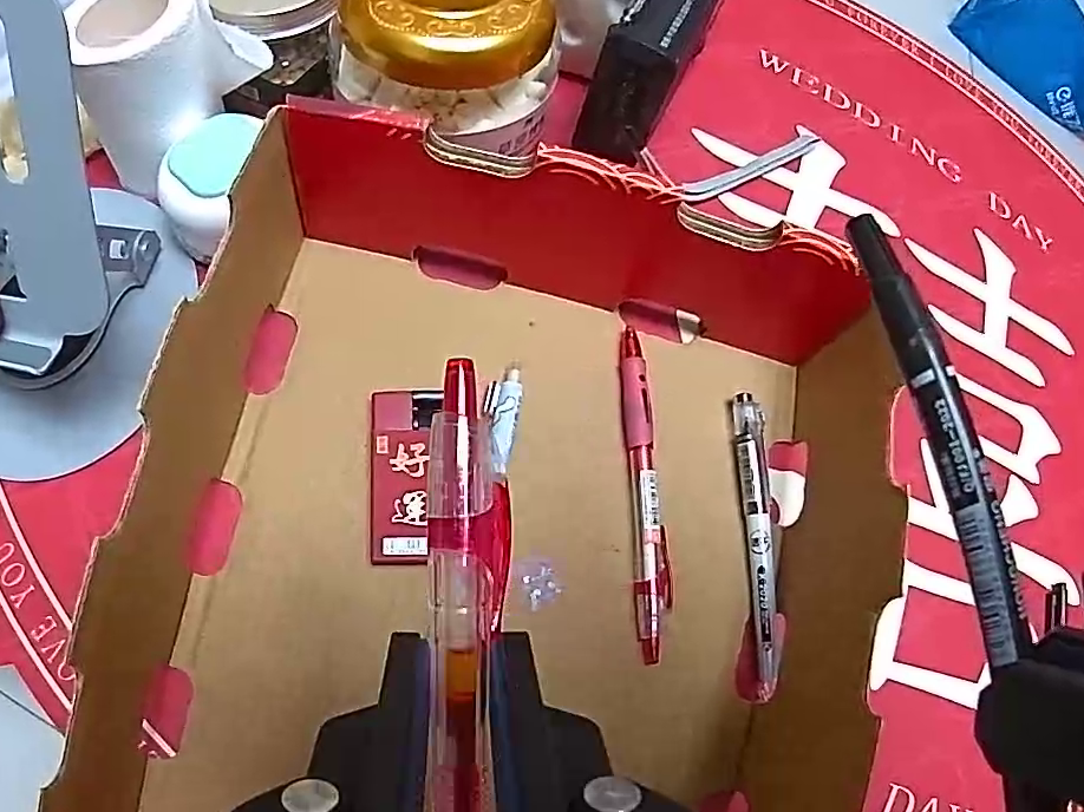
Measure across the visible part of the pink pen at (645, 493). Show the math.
True size ≈ 14.2 cm
Edges: (634, 329), (657, 661)
Apparent size = √((657 - 634)² + (661 - 329)²) = 333 px
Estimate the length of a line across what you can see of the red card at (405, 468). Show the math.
True size ≈ 7.0 cm
Edges: (405, 390), (405, 565)
Apparent size = 565 - 390 = 175 px
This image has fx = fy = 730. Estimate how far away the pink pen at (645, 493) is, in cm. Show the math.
Distance from the camera = focal length · true size / apparent size = 730 · 14.2 / 333 = 31.1 cm
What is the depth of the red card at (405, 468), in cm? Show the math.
Distance from the camera = focal length · true size / apparent size = 730 · 7.0 / 175 = 29.2 cm
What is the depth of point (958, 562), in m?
0.309
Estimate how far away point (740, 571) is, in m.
0.291
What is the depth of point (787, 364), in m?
0.315
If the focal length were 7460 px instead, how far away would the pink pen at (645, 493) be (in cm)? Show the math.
Distance from the camera = focal length · true size / apparent size = 7460 · 14.2 / 333 = 318.1 cm
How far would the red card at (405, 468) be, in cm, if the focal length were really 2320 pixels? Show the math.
Distance from the camera = focal length · true size / apparent size = 2320 · 7.0 / 175 = 92.8 cm
